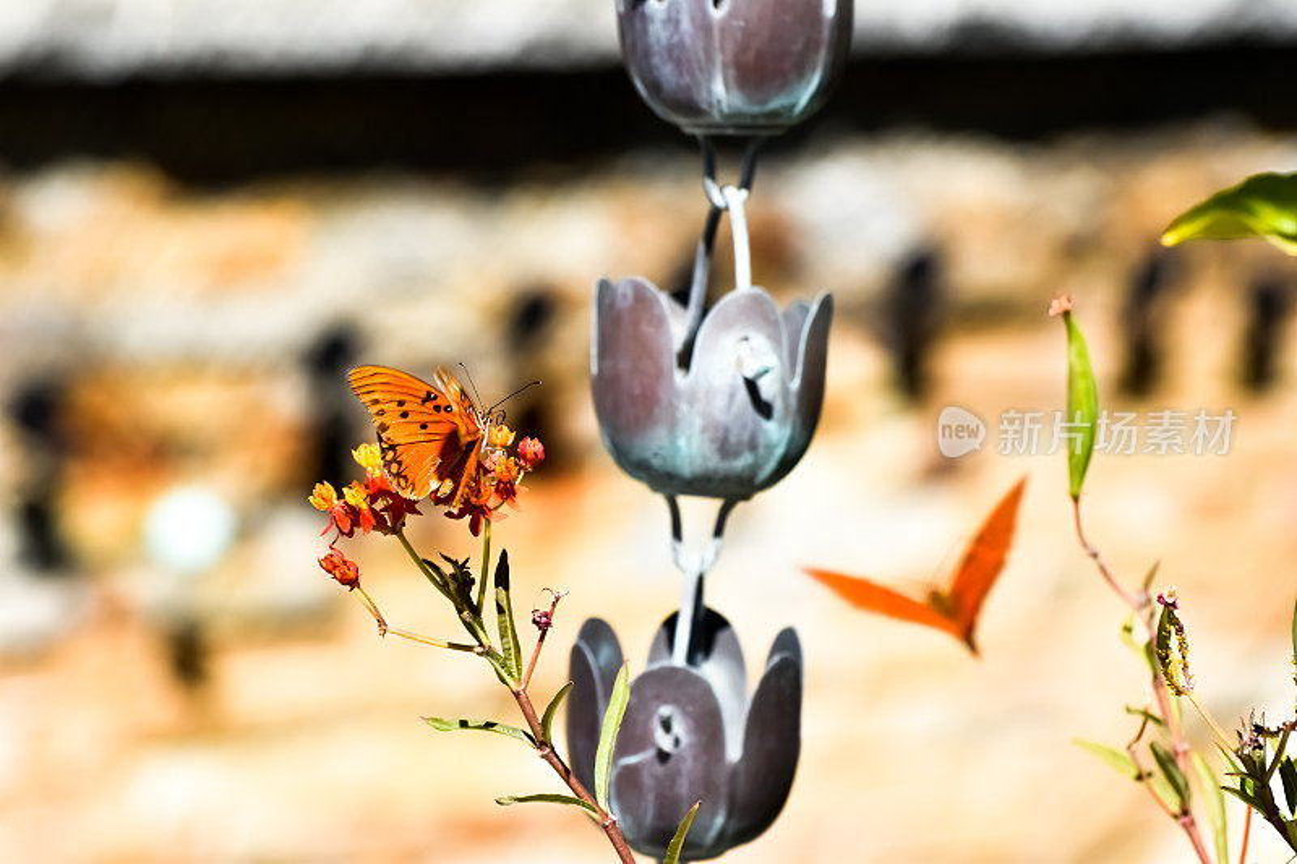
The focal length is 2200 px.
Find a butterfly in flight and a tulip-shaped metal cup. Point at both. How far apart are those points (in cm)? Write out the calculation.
Butterfly in flight: pixel (960, 589), depth ≈ 70.1 cm
Tulip-shaped metal cup: pixel (691, 736), depth ≈ 70.7 cm
Offset in the image plane ≈ 9.8 cm
Depth offset = 70.7 − 70.1 = 0.6 cm
Total distance = √(offset in the image plane² + depth offset²) = √(9.8² + 0.6²) = 9.8 cm
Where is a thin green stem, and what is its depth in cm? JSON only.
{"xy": [1156, 680], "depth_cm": 60.3}
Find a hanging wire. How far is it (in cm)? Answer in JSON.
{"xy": [710, 234], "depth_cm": 71.9}
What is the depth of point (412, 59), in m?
0.933
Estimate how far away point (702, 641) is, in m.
0.748
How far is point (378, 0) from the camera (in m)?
0.920
